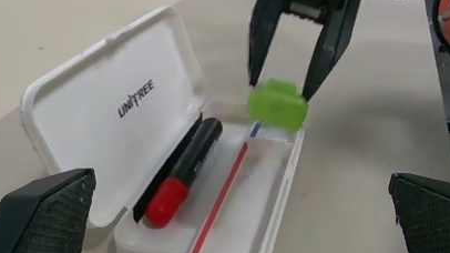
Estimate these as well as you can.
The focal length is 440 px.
### In this image, is the green marker located at x=276, y=102 narrower than 2cm?
no

